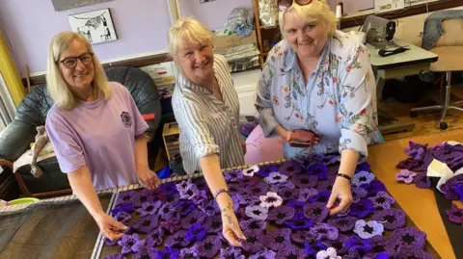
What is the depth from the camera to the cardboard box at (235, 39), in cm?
315.6
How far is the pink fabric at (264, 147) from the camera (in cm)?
197.8
